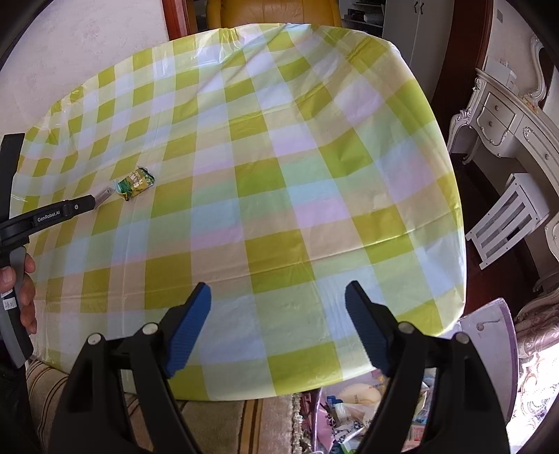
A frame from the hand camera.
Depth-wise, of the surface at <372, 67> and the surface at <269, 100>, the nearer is the surface at <372, 67>.
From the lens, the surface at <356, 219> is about 22 cm away.
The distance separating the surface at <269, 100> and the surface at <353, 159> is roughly 18 cm.
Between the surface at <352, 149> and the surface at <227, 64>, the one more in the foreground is the surface at <352, 149>.
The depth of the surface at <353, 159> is 24 cm.
